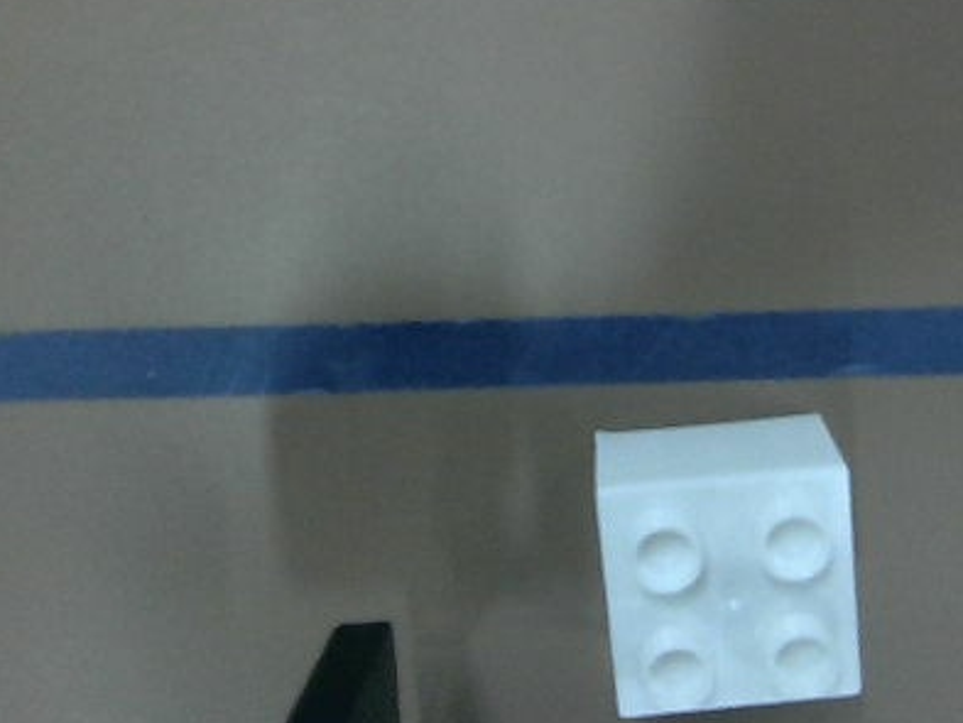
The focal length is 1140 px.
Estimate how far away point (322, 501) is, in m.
0.162
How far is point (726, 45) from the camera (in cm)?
15.3
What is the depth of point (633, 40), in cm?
15.2
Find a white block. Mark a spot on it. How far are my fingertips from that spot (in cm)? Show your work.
Where the fingertips would meet: pixel (712, 649), depth ≈ 16.0 cm
White block: pixel (724, 520), depth ≈ 14.4 cm
Forward = object depth - fingertip depth = 14.4 - 16.0 = -1.6 cm
Right of the fingertips ≈ 0.0 cm
Down from the fingertips ≈ -2.2 cm
Distance = √(forward² + right² + down²) = √((-1.6)² + 0.0² + (-2.2)²) = 2.7 cm
